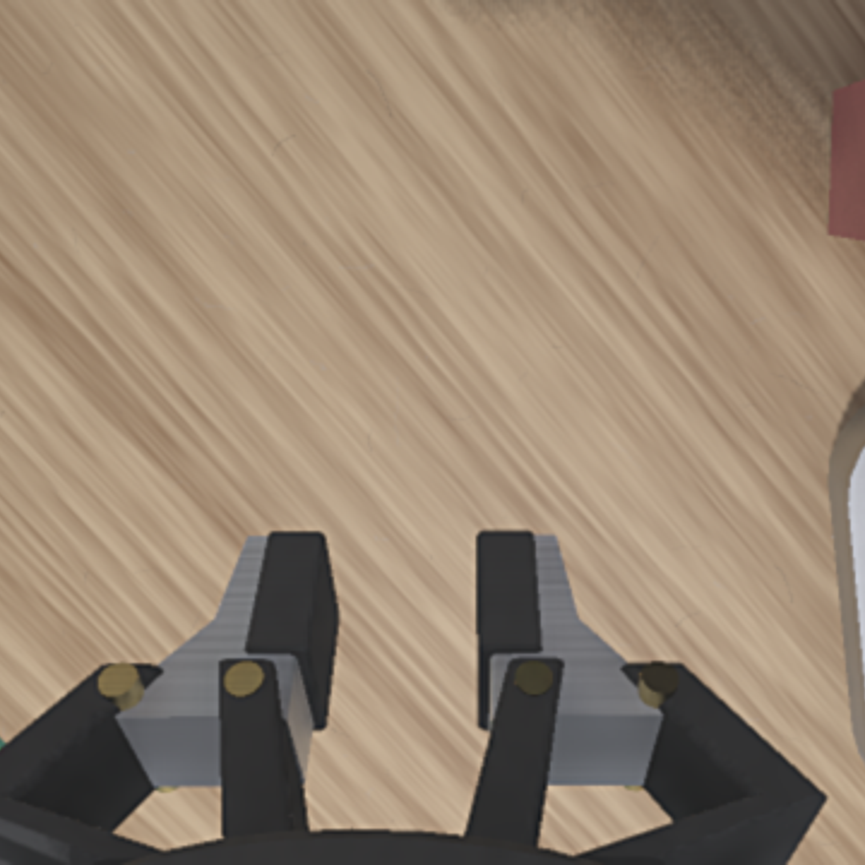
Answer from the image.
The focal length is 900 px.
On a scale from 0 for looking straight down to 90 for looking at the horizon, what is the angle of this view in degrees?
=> 17
